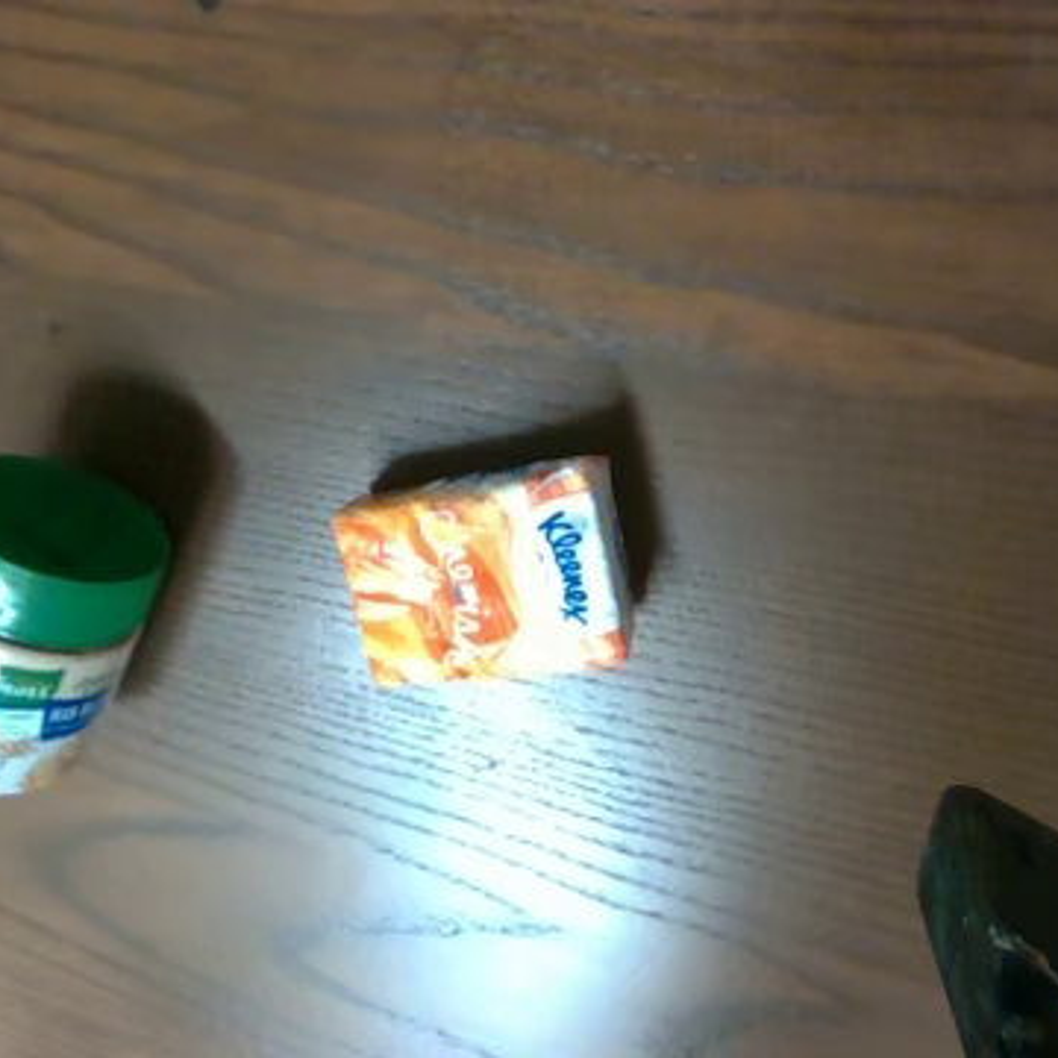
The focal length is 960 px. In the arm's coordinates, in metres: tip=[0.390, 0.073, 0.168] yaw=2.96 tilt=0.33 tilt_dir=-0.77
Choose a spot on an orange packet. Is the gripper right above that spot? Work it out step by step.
Orange packet: pixel (486, 568)
Spot straight below the gripper: (598, 524)
Offset right in the image ≈ -0.028 m
Offset up in the image ≈ -0.013 m
Image right, in the arm's axes = (cos(yaw), sin(yaw)) = (cos(2.96), sin(2.96)) = (-0.984, 0.181)
Image up, in the arm's axes = (-sin(yaw), cos(yaw)) = (-0.181, -0.984)
Move = offset right · image right + offset up · image up = -0.028 · (-0.984, 0.181) + (-0.013) · (-0.181, -0.984) = (0.030, 0.008) m
New position = tip + move = (0.390, 0.073) + (0.030, 0.008) = (0.420, 0.081) m
Distance to move = √(0.030² + 0.008²) = 0.031 m
Lined up (within 0.02 m)? 0.031 ≥ 0.02, so no
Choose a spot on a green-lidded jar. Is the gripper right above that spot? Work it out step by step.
Green-lidded jar: pixel (42, 562)
Spot straight below the gripper: (598, 524)
Offset right in the image ≈ -0.145 m
Offset up in the image ≈ -0.015 m
Image right, in the arm's axes = (cos(yaw), sin(yaw)) = (cos(2.96), sin(2.96)) = (-0.984, 0.181)
Image up, in the arm's axes = (-sin(yaw), cos(yaw)) = (-0.181, -0.984)
Move = offset right · image right + offset up · image up = -0.145 · (-0.984, 0.181) + (-0.015) · (-0.181, -0.984) = (0.145, -0.011) m
New position = tip + move = (0.390, 0.073) + (0.145, -0.011) = (0.535, 0.062) m
Distance to move = √(0.145² + (-0.011)²) = 0.145 m
Lined up (within 0.02 m)? 0.145 ≥ 0.02, so no
